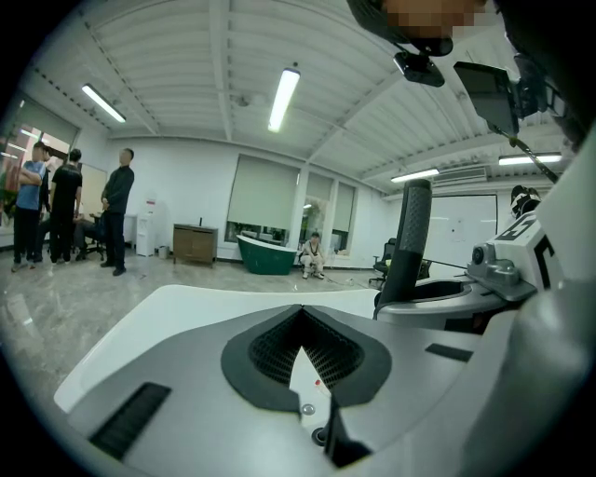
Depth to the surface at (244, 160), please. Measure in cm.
290.6
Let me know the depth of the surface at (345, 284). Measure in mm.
2775
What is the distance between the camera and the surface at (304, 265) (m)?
3.073
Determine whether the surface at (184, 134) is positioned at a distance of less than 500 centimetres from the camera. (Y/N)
Y.
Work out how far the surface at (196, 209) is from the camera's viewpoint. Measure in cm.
261.8
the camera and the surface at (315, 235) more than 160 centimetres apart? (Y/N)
Y.
